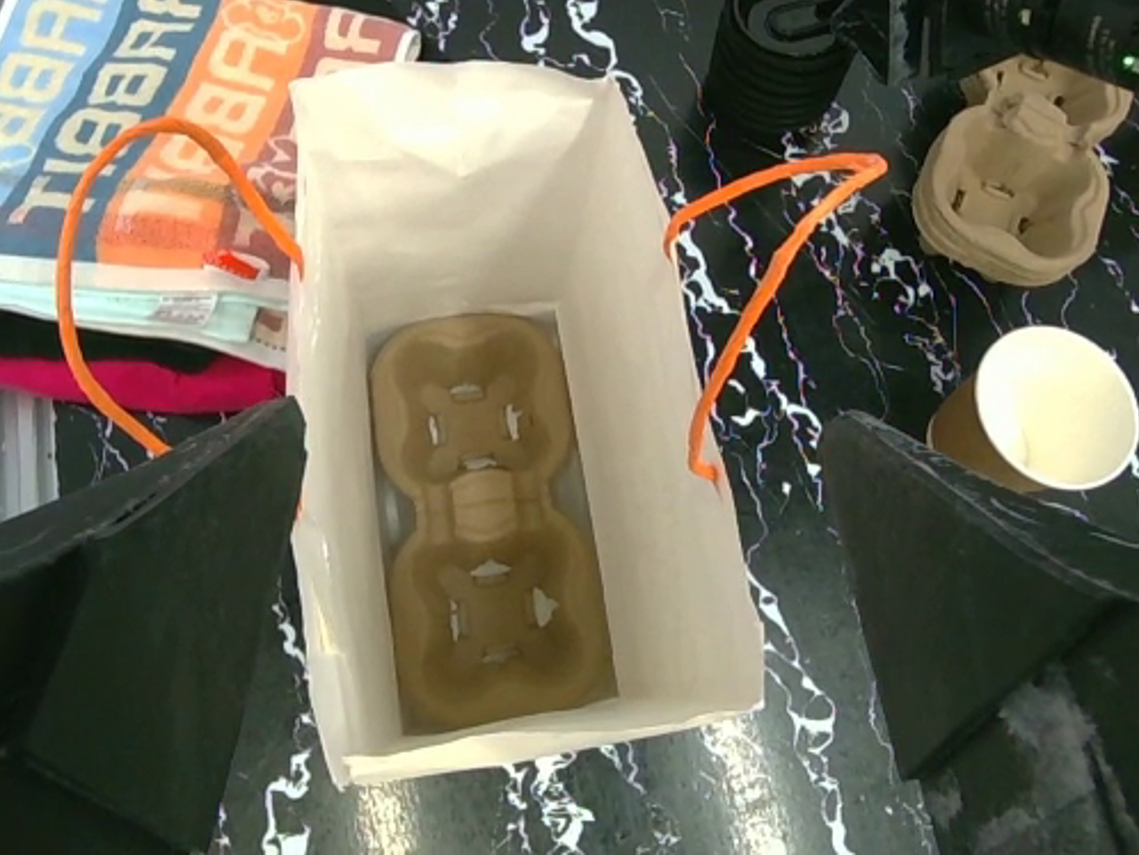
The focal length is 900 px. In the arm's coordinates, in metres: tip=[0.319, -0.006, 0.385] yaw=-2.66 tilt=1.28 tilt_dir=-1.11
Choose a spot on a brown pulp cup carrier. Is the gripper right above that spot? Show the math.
Brown pulp cup carrier: at (497, 613)
Going straight down, the gripper lands at: (526, 620)
Offset right in the picture: about -0.016 m
Offset up in the picture: about 0.003 m
Picture right, in the arm's axes = (cos(yaw), sin(yaw)) = (cos(-2.66), sin(-2.66)) = (-0.886, -0.463)
Picture up, in the arm's axes = (-sin(yaw), cos(yaw)) = (0.463, -0.886)
Move = offset right * picture right + offset up * picture up = -0.016 * (-0.886, -0.463) + 0.003 * (0.463, -0.886) = (0.016, 0.005) m
New position = tip + move = (0.319, -0.006) + (0.016, 0.005) = (0.335, -0.001) m
Distance to move = sqrt(0.016^2 + 0.005^2) = 0.017 m
Lined up (within 0.02 m)? 0.017 < 0.02, so yes
